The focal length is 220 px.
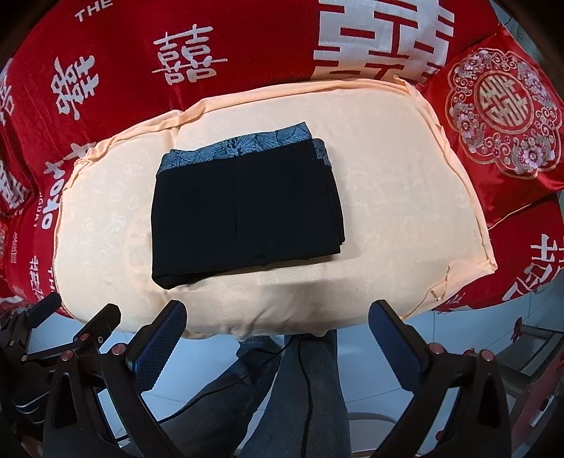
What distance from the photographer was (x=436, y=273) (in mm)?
308

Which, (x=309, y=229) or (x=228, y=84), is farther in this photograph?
(x=228, y=84)

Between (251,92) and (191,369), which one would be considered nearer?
(251,92)

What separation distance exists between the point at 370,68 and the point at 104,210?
72.7 centimetres

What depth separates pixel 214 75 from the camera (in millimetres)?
353

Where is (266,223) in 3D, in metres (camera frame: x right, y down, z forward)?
(-0.013, -0.020, 0.273)

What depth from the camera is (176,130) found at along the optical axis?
42.7 centimetres

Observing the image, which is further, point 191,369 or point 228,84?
point 191,369

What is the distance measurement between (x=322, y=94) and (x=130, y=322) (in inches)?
25.31

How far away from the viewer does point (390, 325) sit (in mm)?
82

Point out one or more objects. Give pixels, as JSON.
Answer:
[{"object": "red embroidered pillow", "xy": [500, 116]}]

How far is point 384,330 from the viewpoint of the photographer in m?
0.088

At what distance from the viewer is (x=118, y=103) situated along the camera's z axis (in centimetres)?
35.5

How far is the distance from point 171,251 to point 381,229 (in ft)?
1.066

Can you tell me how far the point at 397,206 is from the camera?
324 millimetres

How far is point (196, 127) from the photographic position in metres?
0.416

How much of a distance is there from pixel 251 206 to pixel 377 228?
20.1cm

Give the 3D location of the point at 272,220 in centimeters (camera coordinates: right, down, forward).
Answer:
(-0.6, -2.4, 27.2)
